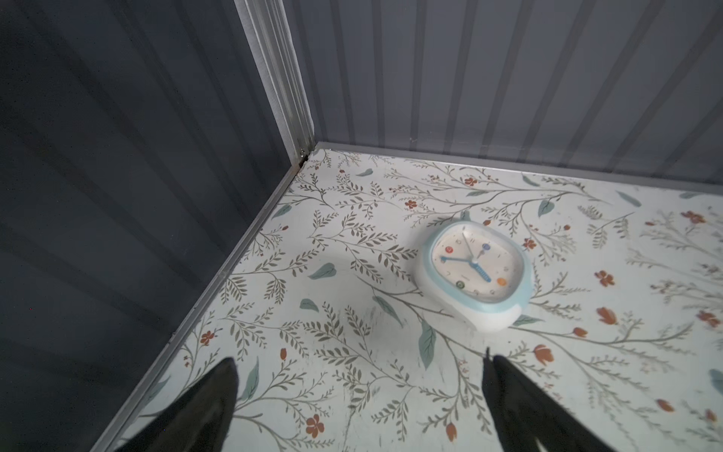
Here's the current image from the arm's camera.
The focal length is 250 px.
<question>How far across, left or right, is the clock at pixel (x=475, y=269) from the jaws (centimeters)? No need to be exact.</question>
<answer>Right: 11 cm.</answer>
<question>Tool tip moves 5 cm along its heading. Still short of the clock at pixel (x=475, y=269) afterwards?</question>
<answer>Yep.</answer>
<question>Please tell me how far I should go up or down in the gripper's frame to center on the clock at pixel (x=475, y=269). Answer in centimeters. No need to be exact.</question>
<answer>Down: 5 cm.</answer>
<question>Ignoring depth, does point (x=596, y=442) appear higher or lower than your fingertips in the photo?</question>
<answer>Lower.</answer>
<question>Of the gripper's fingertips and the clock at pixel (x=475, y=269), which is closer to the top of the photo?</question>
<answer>The clock at pixel (x=475, y=269).</answer>
